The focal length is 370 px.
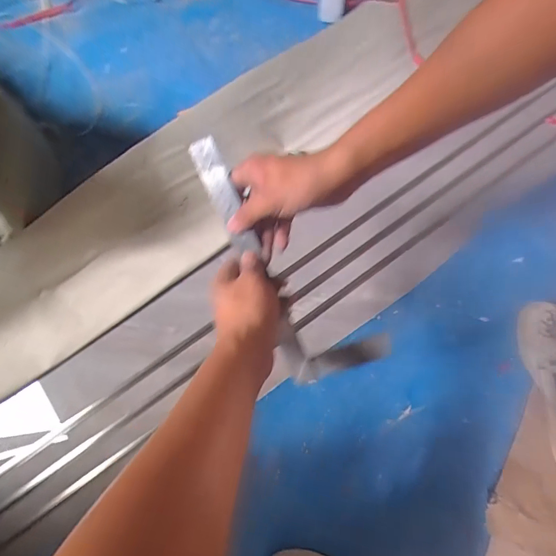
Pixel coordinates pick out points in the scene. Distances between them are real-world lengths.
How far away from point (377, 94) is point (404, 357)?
50.9 centimetres

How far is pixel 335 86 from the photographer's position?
28.03 inches

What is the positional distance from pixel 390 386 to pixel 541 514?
0.280m

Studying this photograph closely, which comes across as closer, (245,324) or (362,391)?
(245,324)

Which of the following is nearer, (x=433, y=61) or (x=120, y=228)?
(x=433, y=61)

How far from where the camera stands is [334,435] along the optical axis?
23.57 inches

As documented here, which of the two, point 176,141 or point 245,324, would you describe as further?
point 176,141

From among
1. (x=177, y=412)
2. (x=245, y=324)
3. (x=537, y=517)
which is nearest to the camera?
(x=177, y=412)

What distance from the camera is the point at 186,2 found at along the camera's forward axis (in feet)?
2.481

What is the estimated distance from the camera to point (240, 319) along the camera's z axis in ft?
1.049

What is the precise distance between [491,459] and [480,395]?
101mm

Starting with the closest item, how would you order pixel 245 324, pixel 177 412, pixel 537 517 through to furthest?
pixel 177 412, pixel 245 324, pixel 537 517

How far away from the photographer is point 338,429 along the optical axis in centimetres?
60.0

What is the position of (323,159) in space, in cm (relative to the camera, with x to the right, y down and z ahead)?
(4.4, -11.6, 36.4)

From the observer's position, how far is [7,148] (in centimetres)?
57.0

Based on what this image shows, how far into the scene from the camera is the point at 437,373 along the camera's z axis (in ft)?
2.044

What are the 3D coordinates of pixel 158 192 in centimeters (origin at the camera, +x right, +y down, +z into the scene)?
(-20.8, -14.9, 64.7)

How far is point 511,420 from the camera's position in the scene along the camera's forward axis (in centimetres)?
60.8

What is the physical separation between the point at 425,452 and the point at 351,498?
141 millimetres

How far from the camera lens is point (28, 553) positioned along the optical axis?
560 millimetres

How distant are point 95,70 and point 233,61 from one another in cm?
28.7

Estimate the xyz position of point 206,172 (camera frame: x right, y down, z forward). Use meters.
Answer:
(-0.078, -0.116, 0.408)

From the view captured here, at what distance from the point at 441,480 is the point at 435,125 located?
54.4cm
